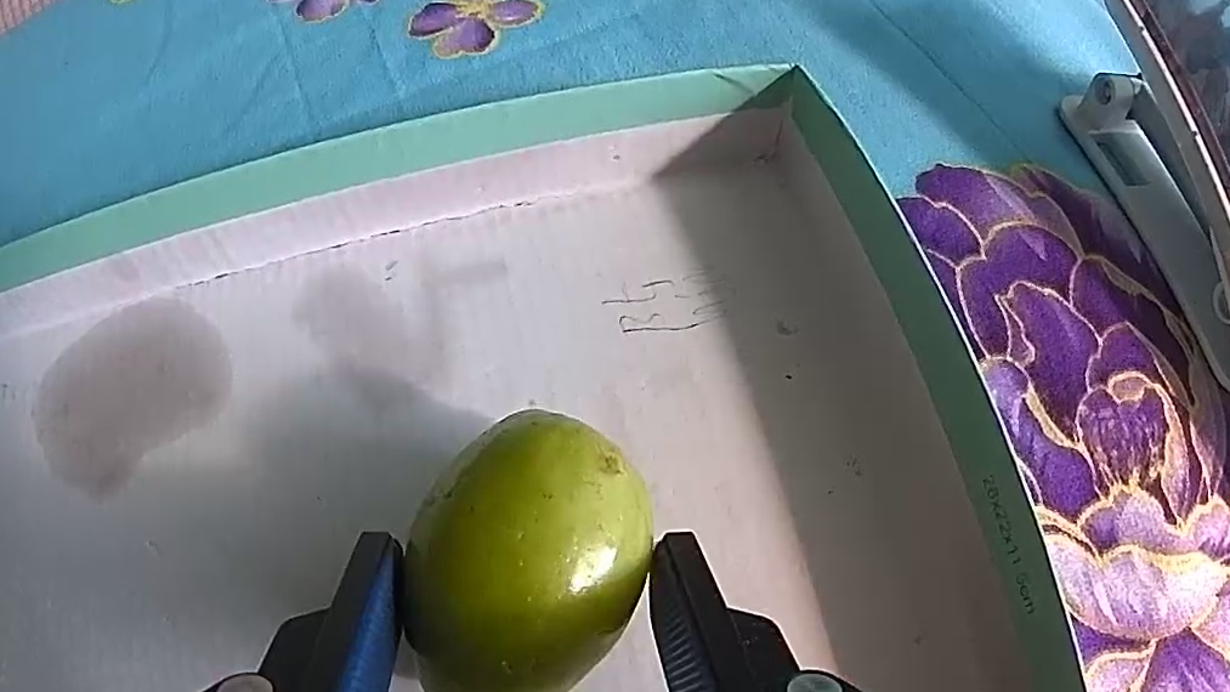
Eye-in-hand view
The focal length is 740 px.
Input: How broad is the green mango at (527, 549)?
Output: 4.6 cm
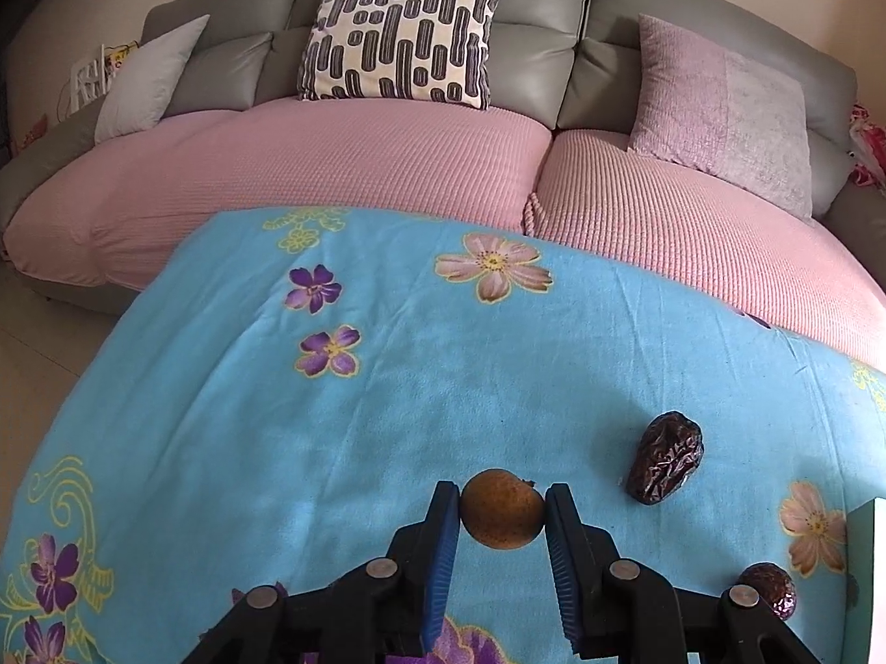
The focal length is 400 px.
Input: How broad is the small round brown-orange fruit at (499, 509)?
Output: 2.6 cm
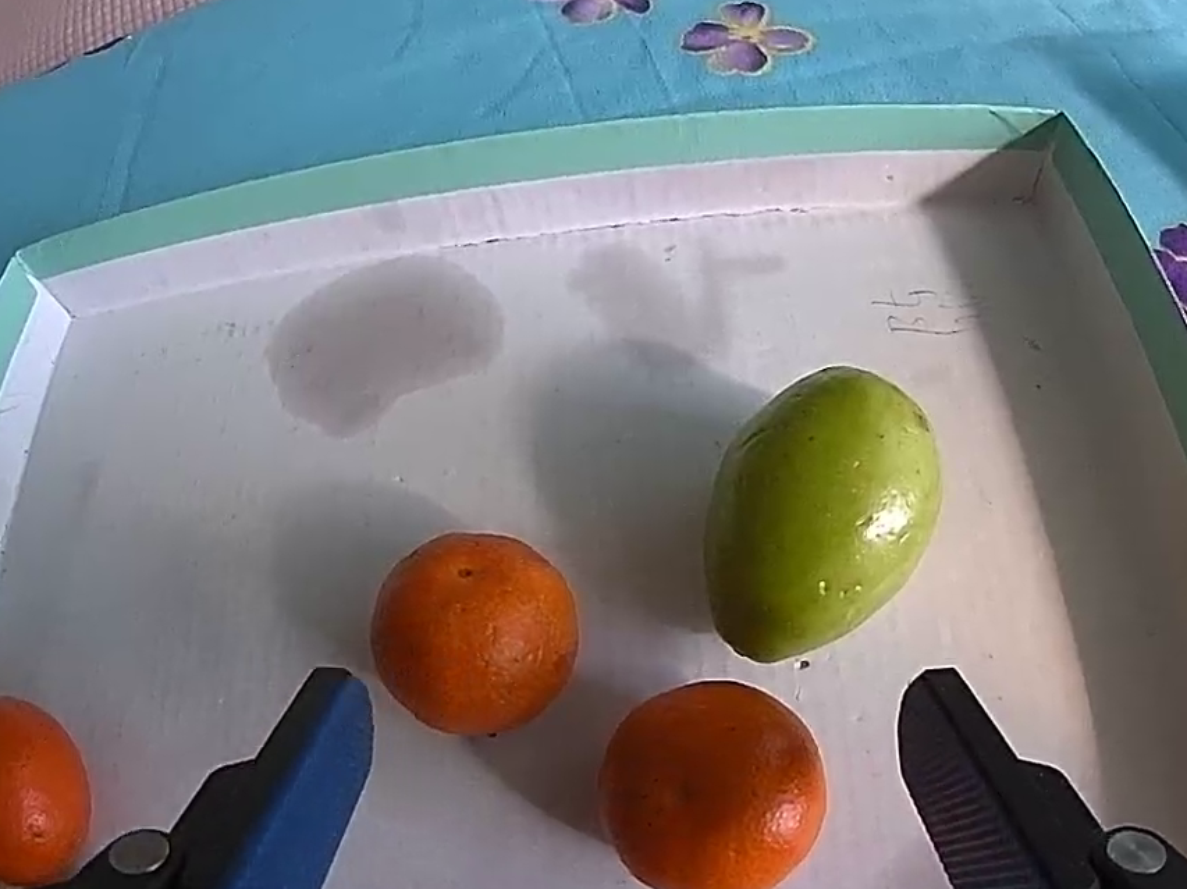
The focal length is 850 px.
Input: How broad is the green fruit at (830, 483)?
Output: 5.0 cm
